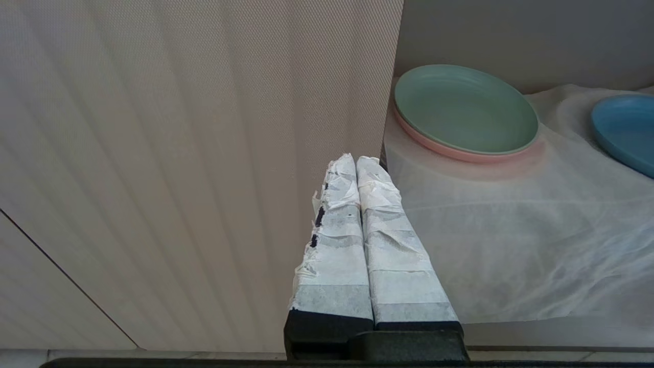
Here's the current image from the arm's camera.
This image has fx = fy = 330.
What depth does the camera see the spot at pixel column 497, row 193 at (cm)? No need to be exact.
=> 44
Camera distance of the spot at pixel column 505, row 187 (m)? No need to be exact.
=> 0.45
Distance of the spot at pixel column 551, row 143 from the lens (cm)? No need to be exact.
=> 48
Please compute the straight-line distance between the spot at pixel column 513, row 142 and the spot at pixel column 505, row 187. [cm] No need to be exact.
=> 8
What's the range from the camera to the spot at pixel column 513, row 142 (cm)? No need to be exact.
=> 48
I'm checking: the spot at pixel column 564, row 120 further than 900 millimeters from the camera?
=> no
